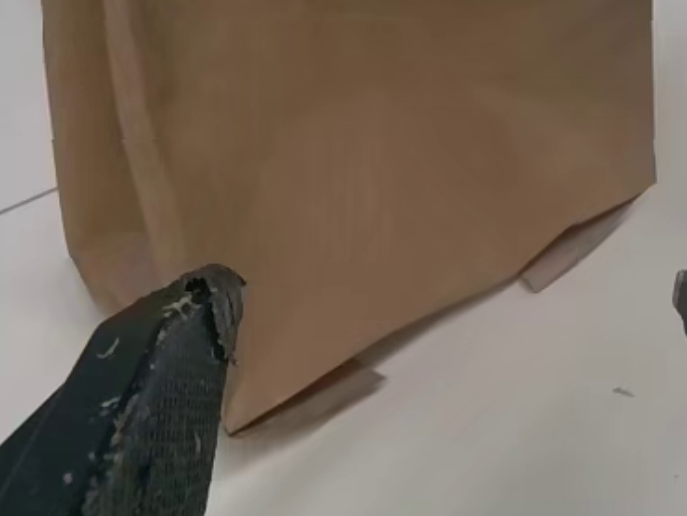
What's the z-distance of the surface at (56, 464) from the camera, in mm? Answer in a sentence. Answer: The estimated depth of the surface at (56, 464) from the camera is 64 mm.
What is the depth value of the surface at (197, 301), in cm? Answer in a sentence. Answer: The camera is separated from the surface at (197, 301) by 9.1 cm.
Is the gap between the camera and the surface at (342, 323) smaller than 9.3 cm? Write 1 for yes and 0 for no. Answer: 0
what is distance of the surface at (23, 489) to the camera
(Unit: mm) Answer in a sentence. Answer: In this image, the depth of the surface at (23, 489) is roughly 63 mm.
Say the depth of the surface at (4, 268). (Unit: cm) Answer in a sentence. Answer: The depth of the surface at (4, 268) is 28.2 cm.
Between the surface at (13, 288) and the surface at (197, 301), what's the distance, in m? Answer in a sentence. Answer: The straight-line distance between the surface at (13, 288) and the surface at (197, 301) is 0.209 m.
